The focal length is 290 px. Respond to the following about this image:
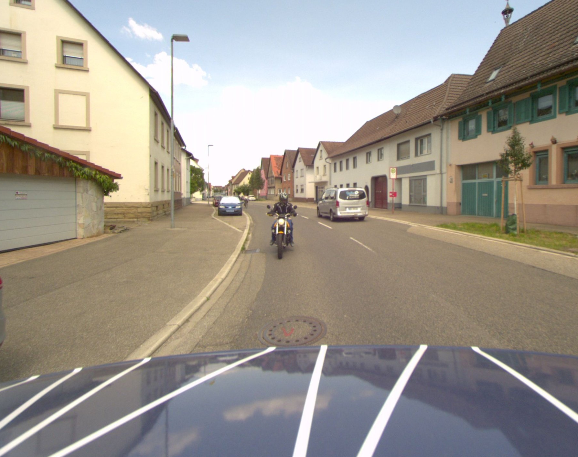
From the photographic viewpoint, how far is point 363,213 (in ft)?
46.6

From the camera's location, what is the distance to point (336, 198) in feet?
49.9

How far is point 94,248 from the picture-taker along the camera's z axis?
966 cm

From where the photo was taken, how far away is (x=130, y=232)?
1297 centimetres

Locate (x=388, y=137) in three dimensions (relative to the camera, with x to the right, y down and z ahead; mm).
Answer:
(7901, -7108, 21610)

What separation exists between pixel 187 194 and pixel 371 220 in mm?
30183

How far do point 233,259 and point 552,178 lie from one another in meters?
12.4

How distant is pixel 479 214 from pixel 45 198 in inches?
712

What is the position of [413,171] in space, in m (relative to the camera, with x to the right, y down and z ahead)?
(9.02, -4.08, 19.86)

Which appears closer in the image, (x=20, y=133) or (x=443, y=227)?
(x=443, y=227)

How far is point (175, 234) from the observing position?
1242 centimetres

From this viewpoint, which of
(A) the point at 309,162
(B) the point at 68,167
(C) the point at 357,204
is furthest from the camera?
(A) the point at 309,162

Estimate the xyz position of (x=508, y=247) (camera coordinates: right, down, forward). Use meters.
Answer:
(6.14, 0.54, 7.55)

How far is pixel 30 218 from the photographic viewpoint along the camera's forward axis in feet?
29.6

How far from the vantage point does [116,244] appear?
34.1ft

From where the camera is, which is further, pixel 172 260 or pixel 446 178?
pixel 446 178

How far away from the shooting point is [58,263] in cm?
767

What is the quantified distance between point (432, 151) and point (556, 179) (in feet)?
26.4

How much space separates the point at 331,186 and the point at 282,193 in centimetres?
3669

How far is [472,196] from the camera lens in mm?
15127

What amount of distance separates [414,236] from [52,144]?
16.9m

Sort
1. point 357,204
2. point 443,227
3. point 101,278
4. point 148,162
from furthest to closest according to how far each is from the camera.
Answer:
point 148,162
point 357,204
point 443,227
point 101,278

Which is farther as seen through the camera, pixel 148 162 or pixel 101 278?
pixel 148 162
